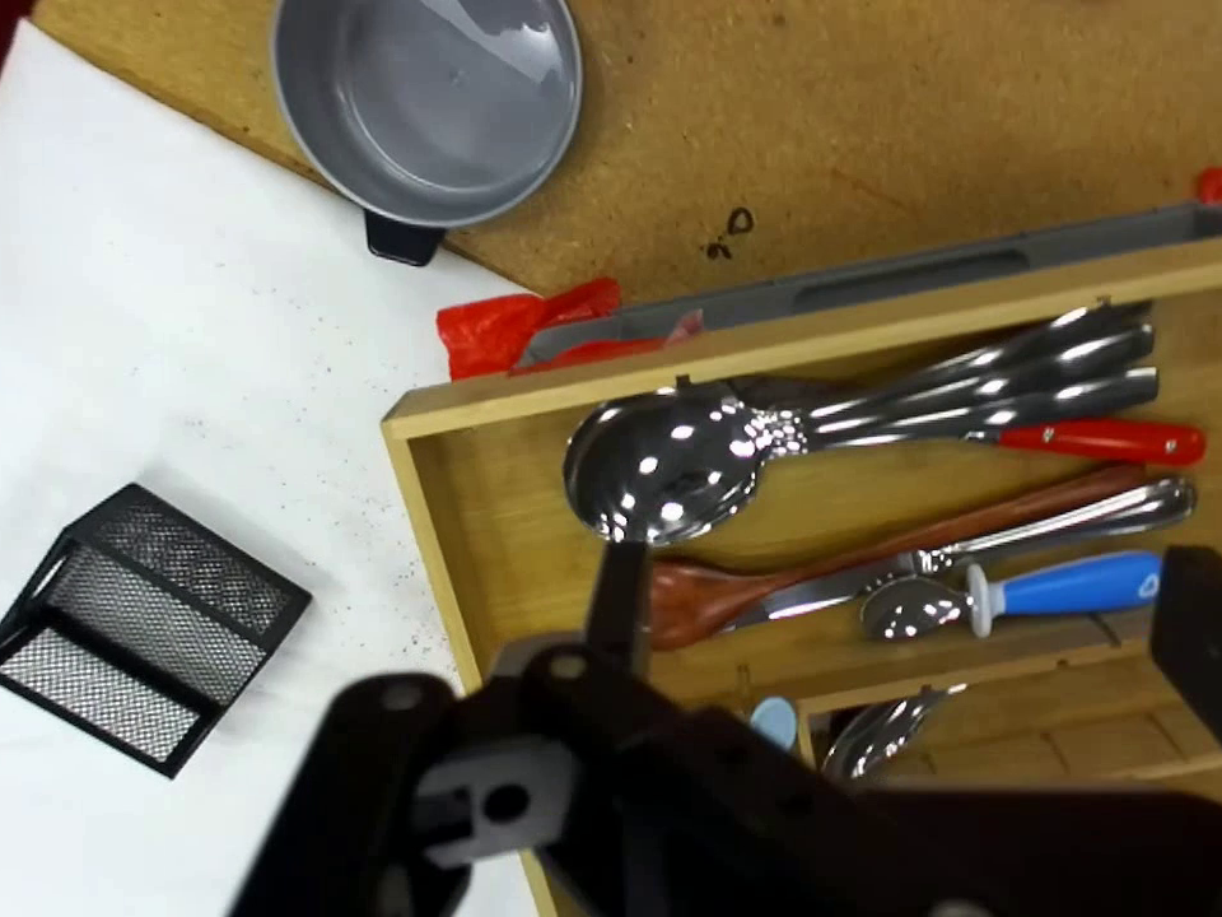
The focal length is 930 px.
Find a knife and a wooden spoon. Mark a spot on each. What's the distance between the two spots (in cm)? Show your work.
Knife: pixel (1150, 507), depth ≈ 38.2 cm
Wooden spoon: pixel (703, 594), depth ≈ 37.5 cm
Difference across the image ≈ 18.5 cm
Depth difference = 38.2 - 37.5 = 0.7 cm
Distance = √(difference across the image² + depth difference²) = √(18.5² + 0.7²) = 18.5 cm
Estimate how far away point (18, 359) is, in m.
0.460
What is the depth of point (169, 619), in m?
0.510
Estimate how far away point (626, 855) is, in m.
0.099
